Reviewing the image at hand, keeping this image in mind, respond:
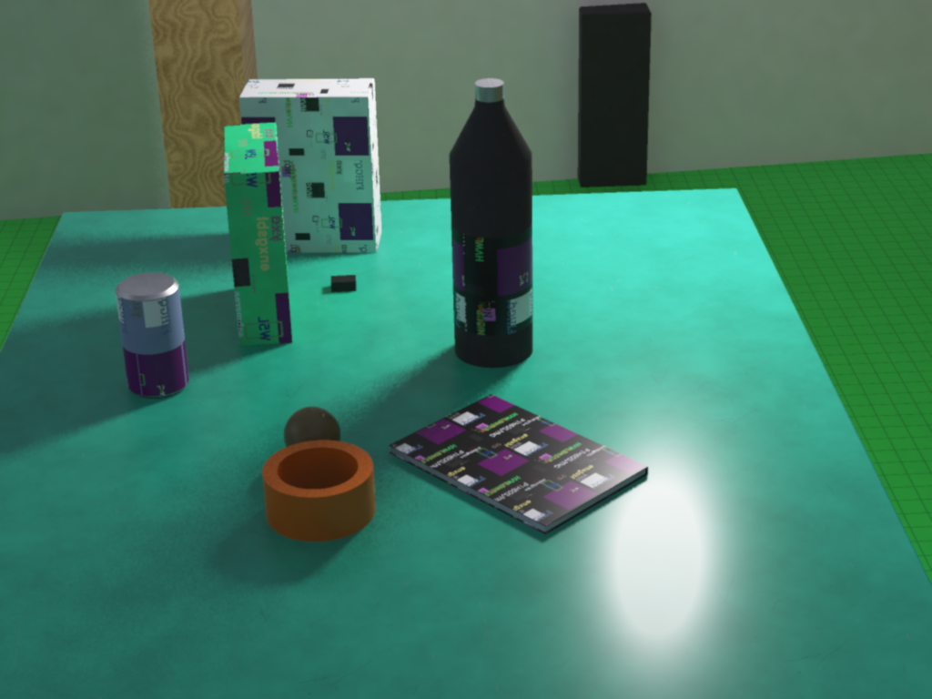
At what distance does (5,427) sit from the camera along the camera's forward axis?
175.7cm

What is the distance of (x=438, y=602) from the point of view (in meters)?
1.463

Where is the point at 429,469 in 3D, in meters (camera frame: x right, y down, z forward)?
(-0.036, 0.118, 1.655)

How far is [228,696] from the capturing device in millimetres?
1356

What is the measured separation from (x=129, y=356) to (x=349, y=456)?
0.321 meters

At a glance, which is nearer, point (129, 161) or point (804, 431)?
point (804, 431)

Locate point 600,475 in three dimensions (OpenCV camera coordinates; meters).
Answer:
(0.130, 0.122, 1.627)

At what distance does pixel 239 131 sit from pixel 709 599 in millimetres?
817

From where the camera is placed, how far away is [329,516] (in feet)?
5.059

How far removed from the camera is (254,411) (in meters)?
1.775

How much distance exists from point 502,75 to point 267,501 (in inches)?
121.84

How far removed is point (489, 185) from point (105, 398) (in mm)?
471

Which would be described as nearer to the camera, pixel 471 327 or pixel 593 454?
pixel 593 454

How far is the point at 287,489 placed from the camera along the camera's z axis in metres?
1.544

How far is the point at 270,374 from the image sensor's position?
184.9cm

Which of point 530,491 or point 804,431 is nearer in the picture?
point 530,491

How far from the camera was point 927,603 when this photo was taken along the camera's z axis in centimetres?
144.6

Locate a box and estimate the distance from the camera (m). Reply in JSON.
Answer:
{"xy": [257, 234], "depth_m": 1.851}
